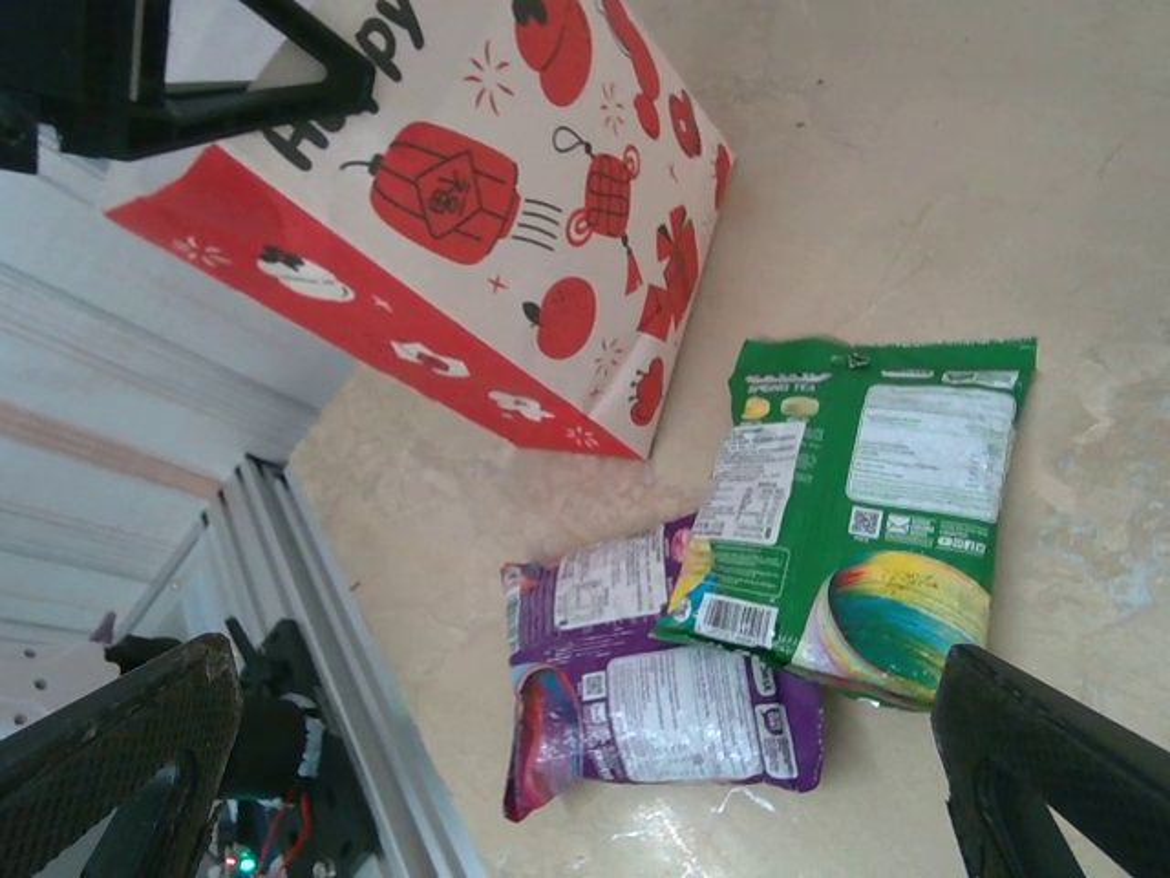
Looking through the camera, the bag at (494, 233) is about twenty-nine centimetres away.
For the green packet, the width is twelve centimetres.
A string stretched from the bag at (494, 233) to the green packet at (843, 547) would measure nineteen centimetres.
